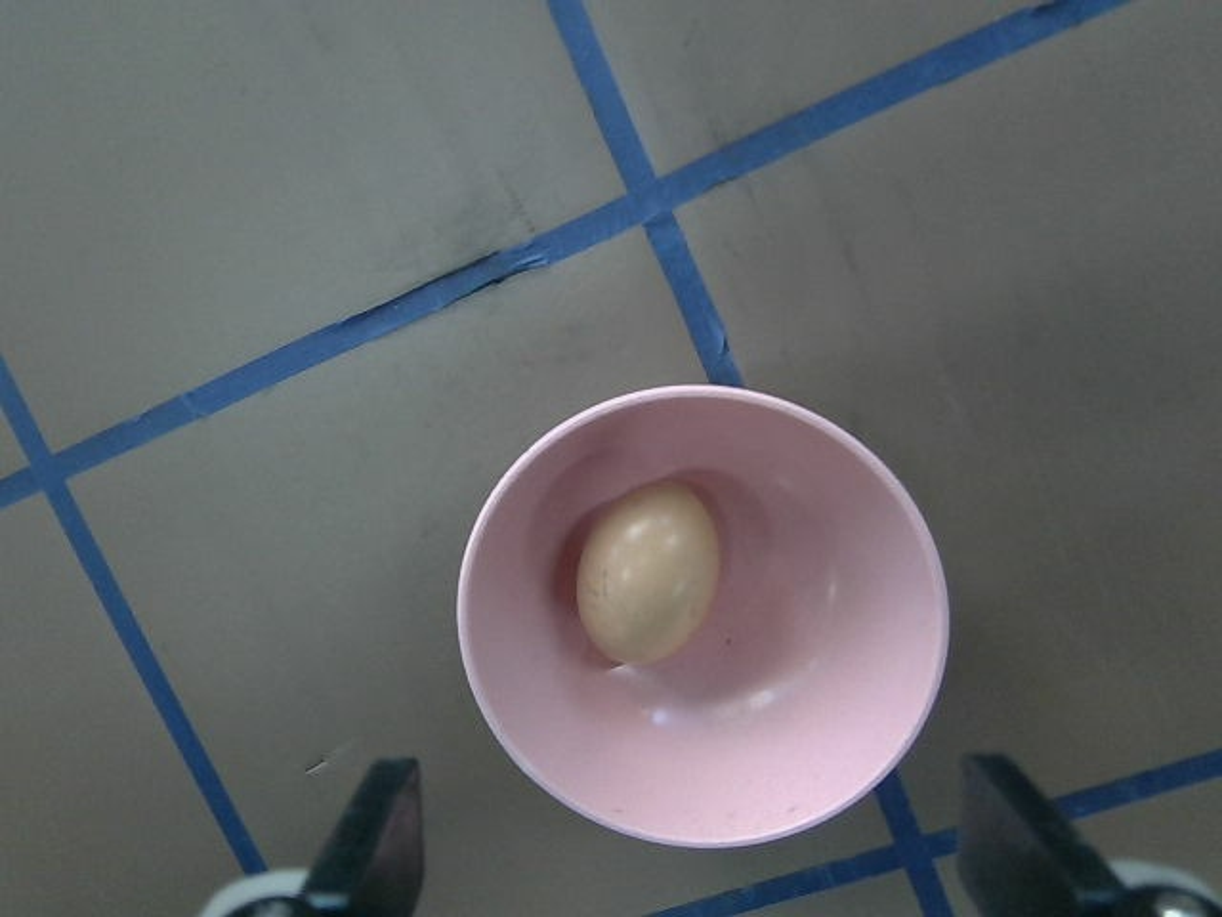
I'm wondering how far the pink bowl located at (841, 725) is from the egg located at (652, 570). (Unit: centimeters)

7.3 cm

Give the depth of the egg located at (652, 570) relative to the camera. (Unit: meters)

0.263 m

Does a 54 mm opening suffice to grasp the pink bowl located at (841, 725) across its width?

no

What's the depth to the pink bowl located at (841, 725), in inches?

10.4 in

